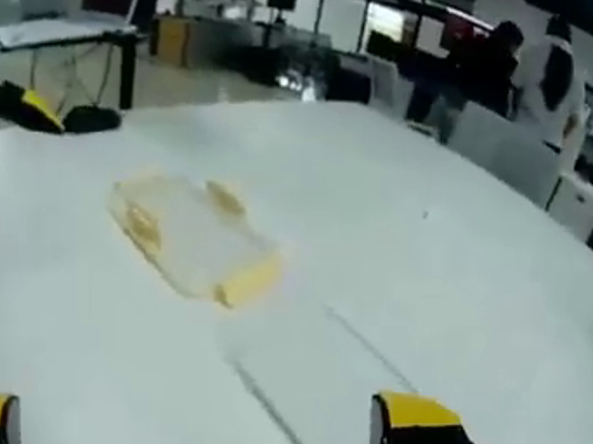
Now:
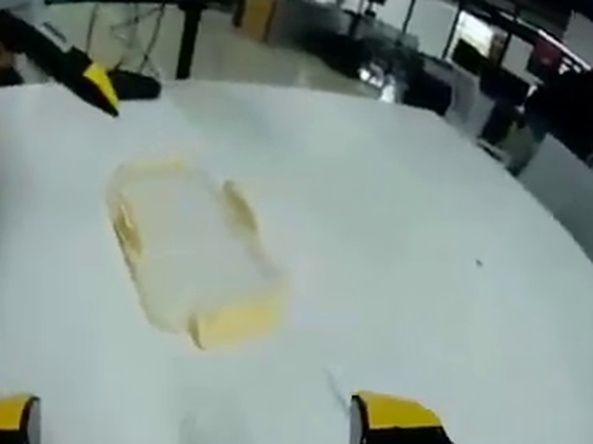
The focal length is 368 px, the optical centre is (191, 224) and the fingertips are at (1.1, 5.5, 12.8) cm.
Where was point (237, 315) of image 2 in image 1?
[248, 279]
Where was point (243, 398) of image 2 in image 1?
[273, 336]
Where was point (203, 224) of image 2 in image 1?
[199, 217]
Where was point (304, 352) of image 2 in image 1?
[308, 298]
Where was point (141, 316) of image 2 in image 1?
[171, 291]
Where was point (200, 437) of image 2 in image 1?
[250, 371]
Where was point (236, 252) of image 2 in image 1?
[232, 233]
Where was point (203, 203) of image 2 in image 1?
[194, 201]
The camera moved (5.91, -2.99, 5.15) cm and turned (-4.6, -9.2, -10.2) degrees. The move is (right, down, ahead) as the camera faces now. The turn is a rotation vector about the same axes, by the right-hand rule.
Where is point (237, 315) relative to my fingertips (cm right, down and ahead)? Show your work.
Same point in image 1: (248, 279)
Lens distortion: small
With the camera's turn undone = (248, 279) rotated by (4.6, 9.2, 10.2) degrees = (301, 265)
Shift in x = 301 - 237 = 64 px
Pixels from centre = 301 - 191 = 110 px
Depth = (focal length * move right - pixels from centre * move ahead) / shift = (368 * 5.91 - 110 * 5.15) / 64 = (2174.88 - 566.5) / 64 = 1608.38 / 64 = 25.1 cm
Right of the camera = (x - centre x) * depth / focal length = (237 - 191) * 25.1 / 368 = 3.1 cm
Down from the camera = (y - centre y) * depth / focal length = (315 - 224) * 25.1 / 368 = 6.2 cm
Offset = (right, down, depth) - fingertips = (3.1, 6.2, 25.1) - (1.1, 5.5, 12.8) = (2.0, 0.7, 12.3) cm
Is that point where the fingertips would close? no
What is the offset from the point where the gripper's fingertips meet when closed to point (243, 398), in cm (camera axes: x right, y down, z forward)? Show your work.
Same point in image 1: (273, 336)
Lens distortion: significant, but it mostly cancels in the depth
With the camera's turn undone = (273, 336) rotated by (4.6, 9.2, 10.2) degrees = (315, 327)
Shift in x = 315 - 243 = 72 px
Pixels from centre = 315 - 191 = 124 px
Depth = (focal length * move right - pixels from centre * move ahead) / shift = (368 * 5.91 - 124 * 5.15) / 72 = (2174.88 - 638.6) / 72 = 1536.28 / 72 = 21.3 cm
Right of the camera: about 3.3 cm
Down from the camera: about 11.0 cm
Offset = (right, down, depth) - fingertips = (3.3, 11.0, 21.3) - (1.1, 5.5, 12.8) = (2.2, 5.5, 8.5) cm
Is that point where the fingertips would close? no
